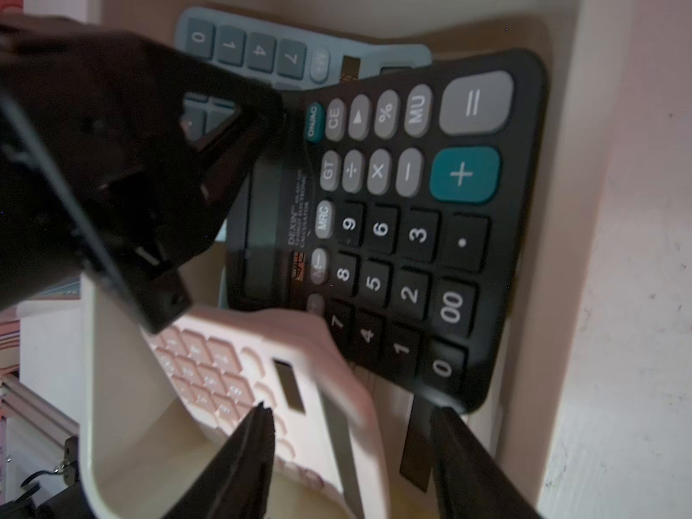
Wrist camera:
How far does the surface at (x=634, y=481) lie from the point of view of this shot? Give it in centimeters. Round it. The camera is 18 centimeters from the surface at (x=634, y=481).
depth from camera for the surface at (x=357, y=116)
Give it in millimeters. Close to 138 millimeters.
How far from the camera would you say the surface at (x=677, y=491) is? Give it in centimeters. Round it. The camera is 18 centimeters from the surface at (x=677, y=491).
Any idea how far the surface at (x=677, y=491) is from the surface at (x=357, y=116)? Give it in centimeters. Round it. Approximately 29 centimeters.
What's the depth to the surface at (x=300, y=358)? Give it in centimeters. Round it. Estimated at 11 centimeters.
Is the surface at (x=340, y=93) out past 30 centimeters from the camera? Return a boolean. False
